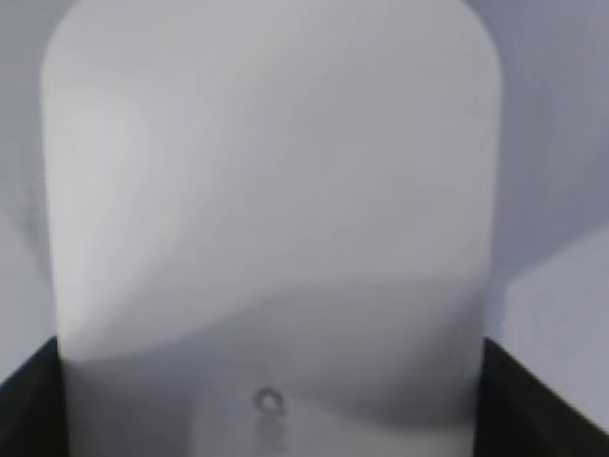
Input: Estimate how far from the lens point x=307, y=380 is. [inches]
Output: approx. 4.0 inches
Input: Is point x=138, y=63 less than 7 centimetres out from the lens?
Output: no
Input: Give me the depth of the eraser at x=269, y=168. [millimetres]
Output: approx. 95 millimetres
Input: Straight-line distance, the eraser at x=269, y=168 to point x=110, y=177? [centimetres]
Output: approx. 2.2 centimetres
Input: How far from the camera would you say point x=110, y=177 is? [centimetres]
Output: approx. 9.6 centimetres
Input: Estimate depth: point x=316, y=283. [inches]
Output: approx. 3.9 inches
